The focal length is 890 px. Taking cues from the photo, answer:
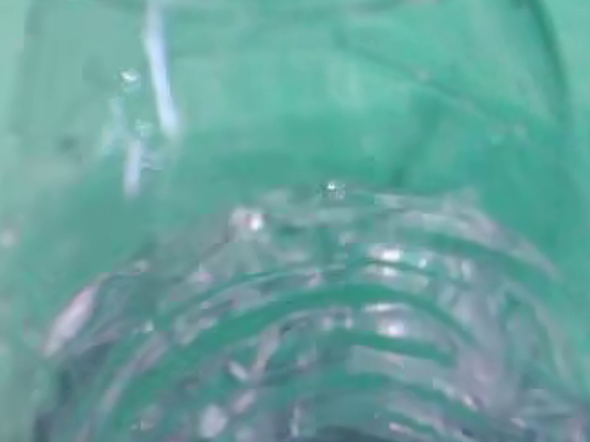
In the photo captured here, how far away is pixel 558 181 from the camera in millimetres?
278

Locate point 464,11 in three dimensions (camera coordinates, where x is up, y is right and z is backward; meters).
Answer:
(0.087, 0.071, -0.367)

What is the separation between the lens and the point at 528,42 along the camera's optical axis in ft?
1.129

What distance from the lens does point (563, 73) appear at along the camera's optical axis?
32.6 cm

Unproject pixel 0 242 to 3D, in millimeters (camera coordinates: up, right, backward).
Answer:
(-6, -88, -282)

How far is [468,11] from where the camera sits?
0.367 m

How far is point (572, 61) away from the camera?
0.334 m

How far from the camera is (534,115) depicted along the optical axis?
30.6cm

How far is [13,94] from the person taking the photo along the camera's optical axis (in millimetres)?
349

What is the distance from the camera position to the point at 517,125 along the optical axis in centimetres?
30.3

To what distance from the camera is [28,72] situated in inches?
14.24
